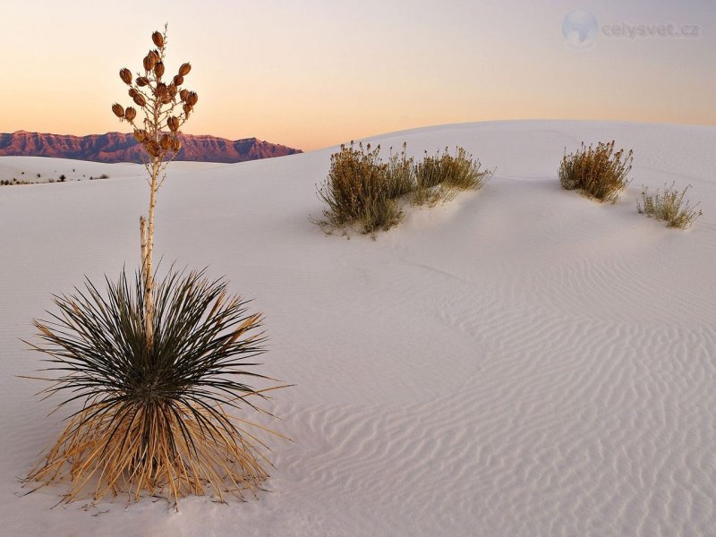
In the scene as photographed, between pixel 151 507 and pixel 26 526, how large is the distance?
63cm

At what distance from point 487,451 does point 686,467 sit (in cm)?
144

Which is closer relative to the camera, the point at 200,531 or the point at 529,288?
the point at 200,531

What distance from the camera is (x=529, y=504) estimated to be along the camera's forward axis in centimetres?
371

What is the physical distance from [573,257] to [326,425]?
6.07 m

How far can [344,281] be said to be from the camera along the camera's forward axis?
8.59 metres

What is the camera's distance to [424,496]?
3758mm

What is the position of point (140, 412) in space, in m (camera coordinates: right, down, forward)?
(-1.42, 0.93, 3.64)

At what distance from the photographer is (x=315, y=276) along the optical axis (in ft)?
29.0

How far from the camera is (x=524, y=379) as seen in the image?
5.63 metres

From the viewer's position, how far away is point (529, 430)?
15.3 ft

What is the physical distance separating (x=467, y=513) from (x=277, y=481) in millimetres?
1282

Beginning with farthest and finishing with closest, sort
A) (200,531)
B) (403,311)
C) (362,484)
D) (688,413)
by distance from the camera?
1. (403,311)
2. (688,413)
3. (362,484)
4. (200,531)

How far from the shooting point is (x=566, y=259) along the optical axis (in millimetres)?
9109

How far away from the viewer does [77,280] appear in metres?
8.69

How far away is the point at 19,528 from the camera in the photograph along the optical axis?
298 cm

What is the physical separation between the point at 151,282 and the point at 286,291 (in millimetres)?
4741

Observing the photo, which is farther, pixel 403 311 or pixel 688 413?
pixel 403 311

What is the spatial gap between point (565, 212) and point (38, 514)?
9632mm

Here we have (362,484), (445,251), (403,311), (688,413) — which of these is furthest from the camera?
(445,251)

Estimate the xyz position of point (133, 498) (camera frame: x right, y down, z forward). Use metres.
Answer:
(-1.32, 1.36, 3.31)

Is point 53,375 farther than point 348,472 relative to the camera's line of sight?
Yes

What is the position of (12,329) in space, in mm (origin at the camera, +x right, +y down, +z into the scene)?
(-4053, 720, 6574)
